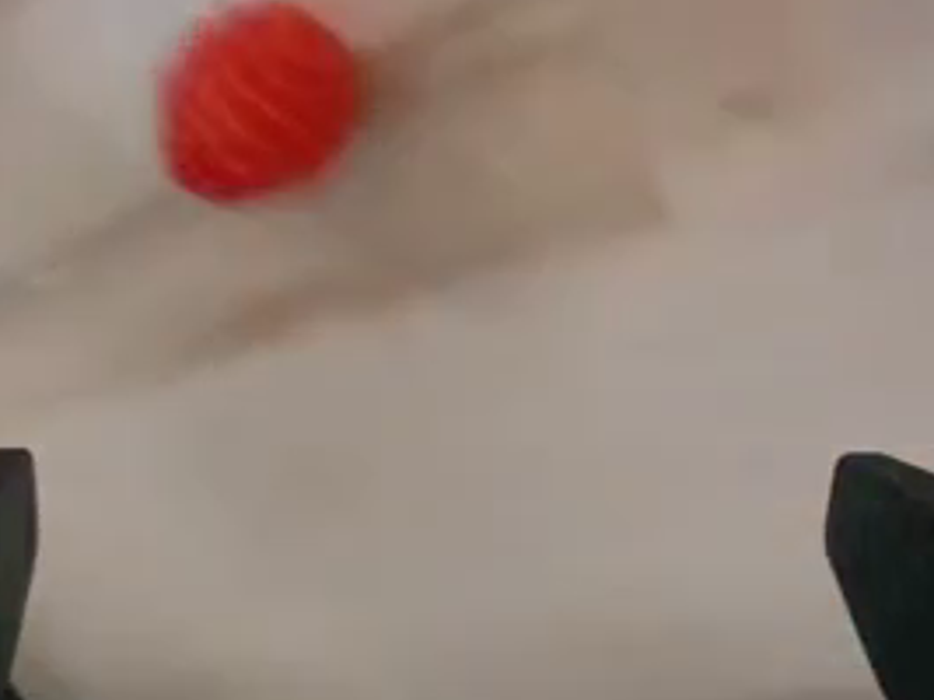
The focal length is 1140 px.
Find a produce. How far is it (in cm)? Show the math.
Pixel: (260, 103)
Endpoints: (159, 99), (362, 99)
Span in the image = 362 - 159 = 203 px
Physical span: about 2.9 cm
Distance from the camera = focal length * physical span / span in the image = 1140 * 2.9 / 203 = 16.3 cm
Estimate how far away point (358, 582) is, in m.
0.209
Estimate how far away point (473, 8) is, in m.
0.147
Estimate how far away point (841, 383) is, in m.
0.162
